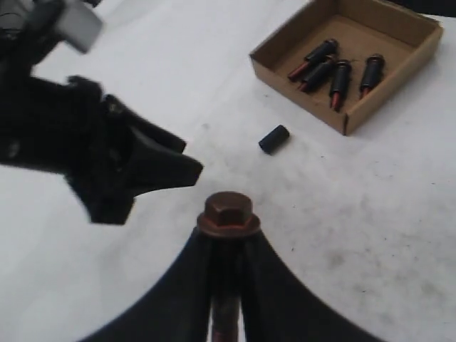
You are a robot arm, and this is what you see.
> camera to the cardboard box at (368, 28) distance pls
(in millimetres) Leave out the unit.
457
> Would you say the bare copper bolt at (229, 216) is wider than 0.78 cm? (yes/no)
yes
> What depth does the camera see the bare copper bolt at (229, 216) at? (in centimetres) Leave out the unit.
11.1
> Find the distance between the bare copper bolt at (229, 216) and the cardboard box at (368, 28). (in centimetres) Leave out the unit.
43.3
